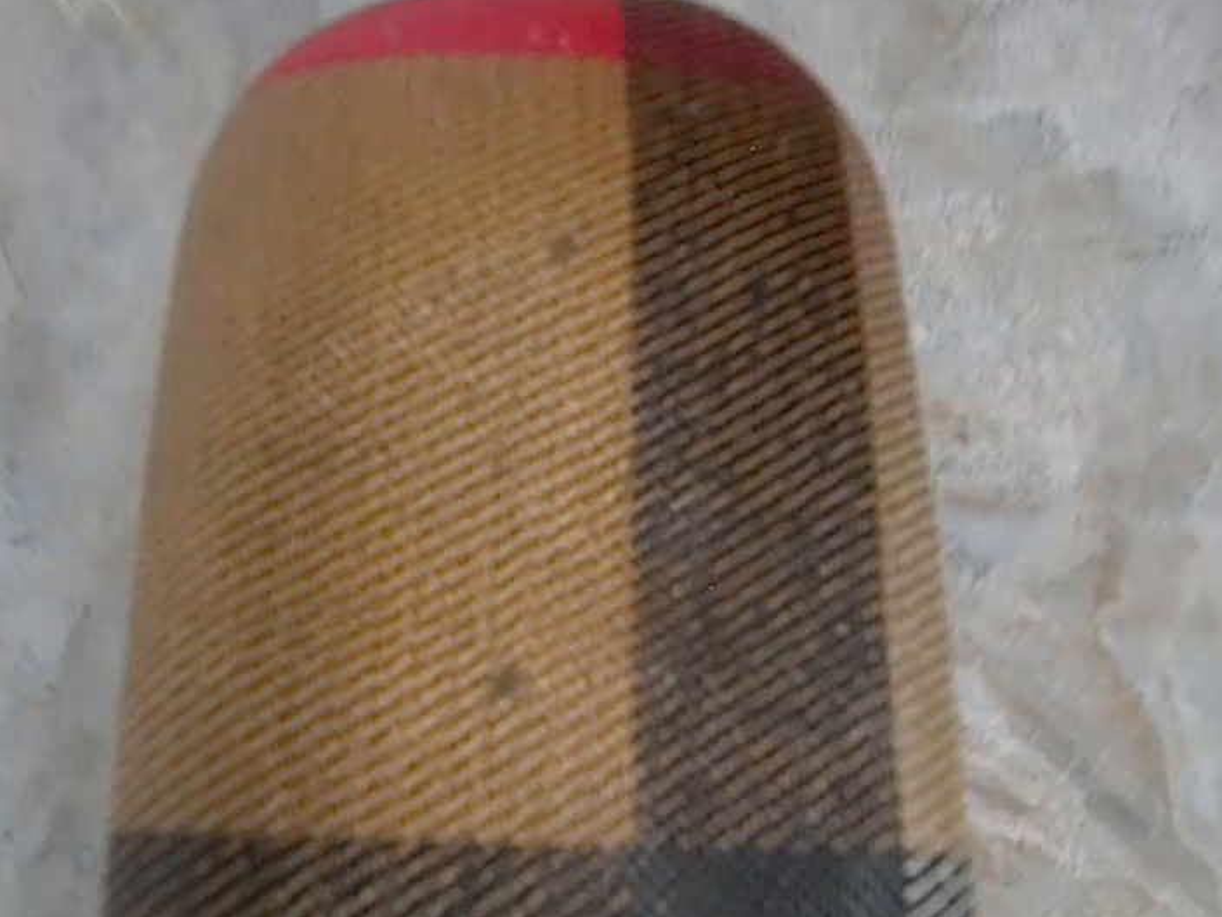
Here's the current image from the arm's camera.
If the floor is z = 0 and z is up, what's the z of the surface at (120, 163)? 0 millimeters.
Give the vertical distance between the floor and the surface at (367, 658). 182 millimeters.
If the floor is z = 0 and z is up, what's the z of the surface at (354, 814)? 181 millimeters.
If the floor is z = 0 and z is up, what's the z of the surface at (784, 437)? 171 millimeters.
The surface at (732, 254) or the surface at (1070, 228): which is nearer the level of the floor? The surface at (1070, 228).
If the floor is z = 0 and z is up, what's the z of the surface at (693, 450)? 174 millimeters.
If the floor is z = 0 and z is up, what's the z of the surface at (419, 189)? 183 millimeters.
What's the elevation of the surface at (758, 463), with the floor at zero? 172 millimeters.
